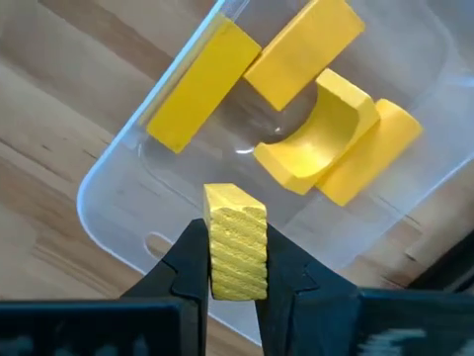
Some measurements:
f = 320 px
If a depth image from this camera shows near things brighter, would the yellow block at x=236, y=242 appear darker than the yellow bar? No.
A robot ignoring depth compares the image sizes of the yellow bar and the yellow block at x=236, y=242. Would it overestimate or underestimate the true size of the yellow block at x=236, y=242 relative to the yellow bar? Overestimate.
